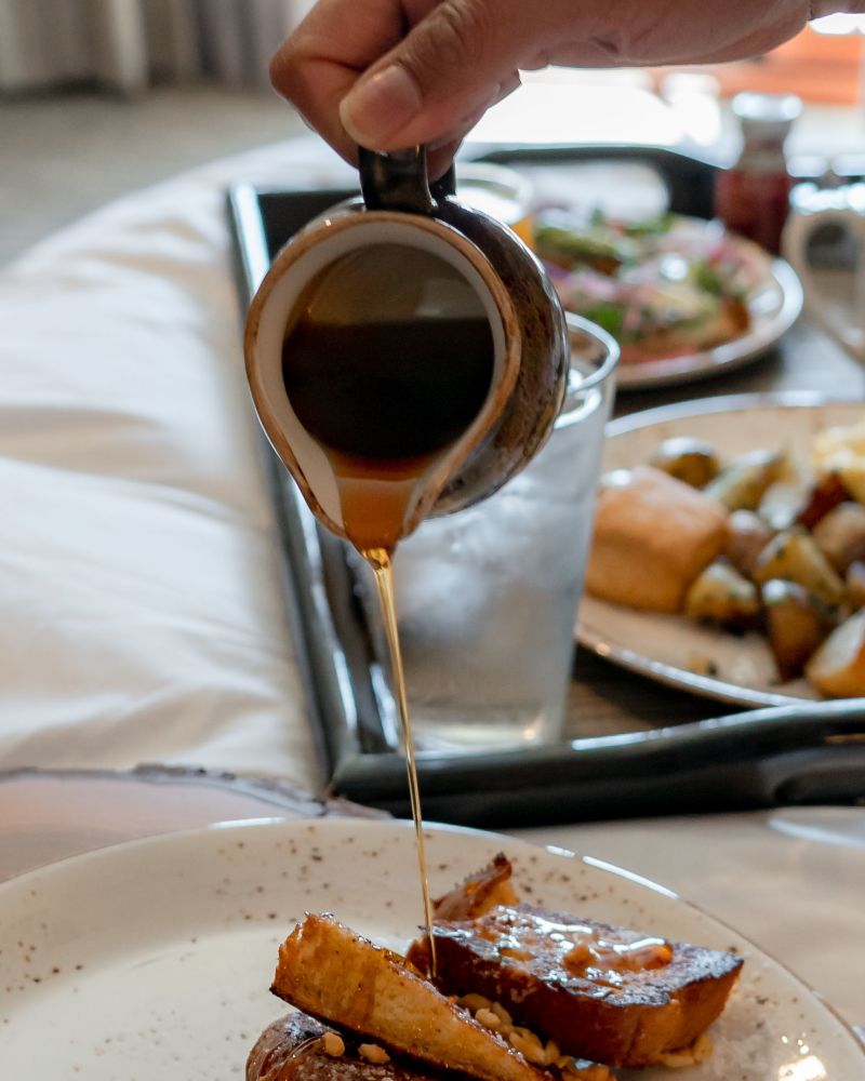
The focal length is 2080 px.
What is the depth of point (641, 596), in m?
0.768
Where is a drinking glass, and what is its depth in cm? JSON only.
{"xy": [507, 584], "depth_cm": 69.0}
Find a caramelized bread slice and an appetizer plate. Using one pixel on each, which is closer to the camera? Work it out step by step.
Caramelized bread slice: at (583, 979), depth: about 53.7 cm
Appetizer plate: at (735, 351), depth: about 96.0 cm
Comparison: 53.7 < 96.0
Closer to the camera: caramelized bread slice
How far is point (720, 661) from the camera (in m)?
0.742
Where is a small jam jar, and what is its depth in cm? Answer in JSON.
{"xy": [759, 170], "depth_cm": 106.6}
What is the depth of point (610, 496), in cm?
79.6
